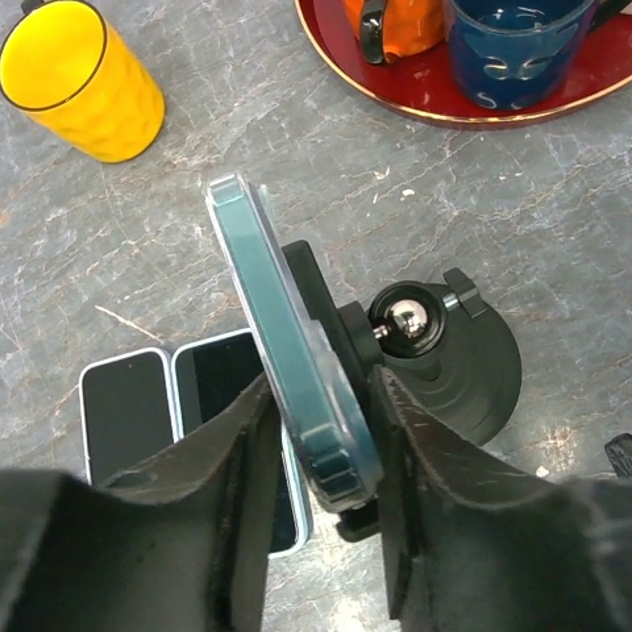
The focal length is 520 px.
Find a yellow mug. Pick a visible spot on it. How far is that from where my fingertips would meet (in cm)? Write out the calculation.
Where the fingertips would meet: at (325, 382), depth ≈ 14.9 cm
Yellow mug: at (67, 69), depth ≈ 39.8 cm
Forward = object depth - fingertip depth = 39.8 - 14.9 = 24.9 cm
Right of the fingertips ≈ -20.4 cm
Down from the fingertips ≈ -21.3 cm
Total distance = √(forward² + right² + down²) = √(24.9² + (-20.4)² + (-21.3)²) = 38.6 cm
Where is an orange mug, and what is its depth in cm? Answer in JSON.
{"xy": [393, 29], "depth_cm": 34.4}
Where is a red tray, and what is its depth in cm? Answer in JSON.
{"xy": [416, 86], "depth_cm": 37.2}
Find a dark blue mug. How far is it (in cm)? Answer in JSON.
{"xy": [512, 46], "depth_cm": 28.5}
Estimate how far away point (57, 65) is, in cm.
39.0
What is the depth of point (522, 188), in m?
0.35
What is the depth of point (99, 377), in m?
0.38
